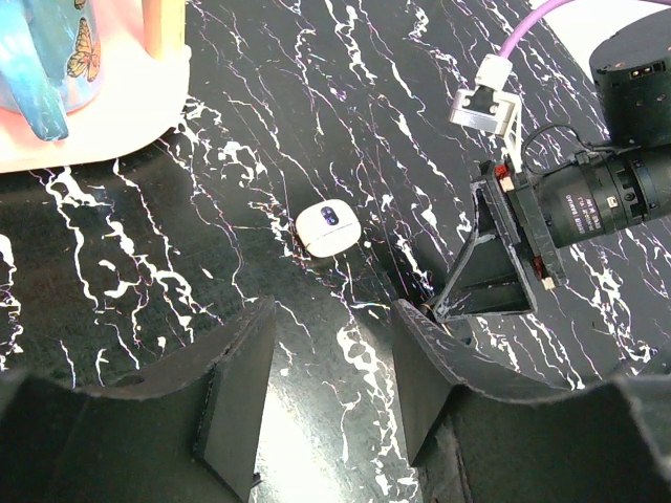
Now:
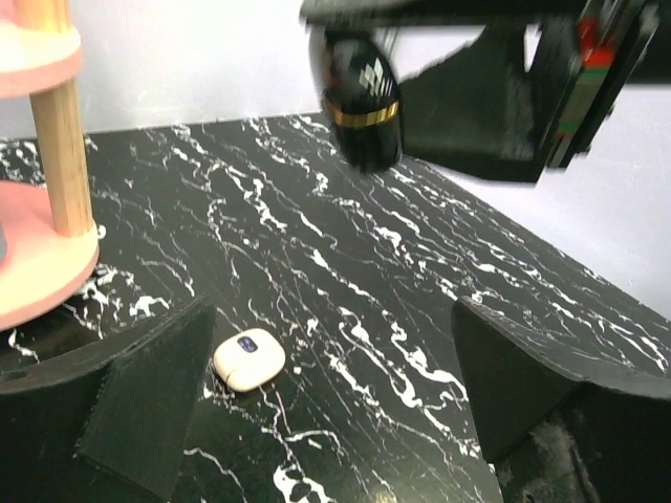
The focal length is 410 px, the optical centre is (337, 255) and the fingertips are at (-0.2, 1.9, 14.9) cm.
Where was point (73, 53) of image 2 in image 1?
out of view
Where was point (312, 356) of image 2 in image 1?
[382, 233]
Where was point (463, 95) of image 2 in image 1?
out of view
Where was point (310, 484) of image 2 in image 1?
[365, 346]
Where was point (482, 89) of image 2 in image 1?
out of view
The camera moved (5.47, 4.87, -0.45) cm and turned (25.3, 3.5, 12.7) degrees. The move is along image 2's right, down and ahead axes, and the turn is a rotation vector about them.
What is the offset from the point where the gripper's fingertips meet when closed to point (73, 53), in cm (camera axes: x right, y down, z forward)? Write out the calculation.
Same point in image 1: out of view, so can't triangulate
Depth by eye ≈ 25.4 cm
Right of the camera ≈ -16.5 cm
Down from the camera ≈ -12.7 cm
Offset = (right, down, depth) - fingertips = (-16.5, -12.7, 25.4) - (-0.2, 1.9, 14.9) = (-16.3, -14.6, 10.5) cm
If I closed now, would that point be between the fingertips? no
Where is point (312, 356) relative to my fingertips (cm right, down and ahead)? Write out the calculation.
Same point in image 1: (382, 233)
Lens distortion: small
With the camera's turn undone = (382, 233) rotated by (-25.3, -3.5, -12.7) degrees = (374, 413)
Disparity in x = 374 - 312 = 62 px
Pixels from centre = 374 - 337 = 37 px
Depth = (focal length * move right - pixels from centre * move ahead) / disparity = (410 * 5.47 - 37 * (-0.45)) / 62 = (2242.7 - (-16.65)) / 62 = 2259.35 / 62 = 36.4 cm
Right of the camera ≈ -2.1 cm
Down from the camera ≈ 9.1 cm
Offset = (right, down, depth) - fingertips = (-2.1, 9.1, 36.4) - (-0.2, 1.9, 14.9) = (-1.9, 7.2, 21.5) cm
If I closed now, would that point be between the fingertips? no
